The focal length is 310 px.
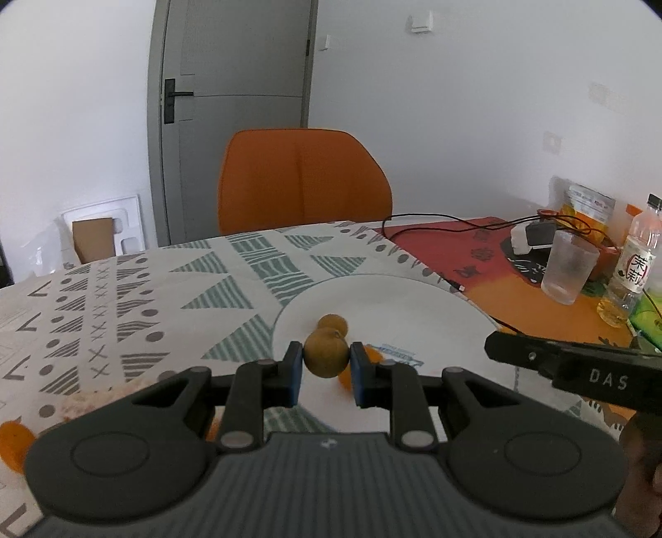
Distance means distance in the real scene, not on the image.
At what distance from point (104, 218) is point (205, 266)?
130.4 centimetres

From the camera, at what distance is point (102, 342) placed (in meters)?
0.230

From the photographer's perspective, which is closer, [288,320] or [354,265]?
[288,320]

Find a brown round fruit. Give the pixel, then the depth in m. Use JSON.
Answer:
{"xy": [326, 352], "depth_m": 0.136}

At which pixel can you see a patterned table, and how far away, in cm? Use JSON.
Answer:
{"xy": [124, 298], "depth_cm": 30.1}

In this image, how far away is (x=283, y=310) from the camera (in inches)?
10.13

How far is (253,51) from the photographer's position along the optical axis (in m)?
1.243

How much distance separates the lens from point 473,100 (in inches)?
29.12

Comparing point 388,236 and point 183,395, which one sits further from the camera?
point 388,236

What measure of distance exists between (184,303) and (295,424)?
0.185 meters

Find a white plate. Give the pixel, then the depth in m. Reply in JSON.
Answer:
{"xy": [414, 298], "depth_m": 0.311}

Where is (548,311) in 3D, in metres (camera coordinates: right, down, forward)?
(0.321, 0.051, 0.366)

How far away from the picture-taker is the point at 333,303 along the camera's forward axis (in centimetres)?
29.4

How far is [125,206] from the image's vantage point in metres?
1.276

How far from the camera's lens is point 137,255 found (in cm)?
39.3

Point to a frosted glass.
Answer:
(569, 269)

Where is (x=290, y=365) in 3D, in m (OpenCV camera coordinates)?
(-0.015, 0.033, 0.112)

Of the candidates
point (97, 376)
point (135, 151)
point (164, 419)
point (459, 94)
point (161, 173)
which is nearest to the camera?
point (164, 419)

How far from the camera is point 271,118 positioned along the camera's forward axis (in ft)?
4.862

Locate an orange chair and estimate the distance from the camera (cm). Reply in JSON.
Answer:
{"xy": [302, 178], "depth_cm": 76.6}

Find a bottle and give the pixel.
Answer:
[635, 257]

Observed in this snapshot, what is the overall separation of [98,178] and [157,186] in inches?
12.90

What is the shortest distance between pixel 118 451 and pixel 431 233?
23.40 inches
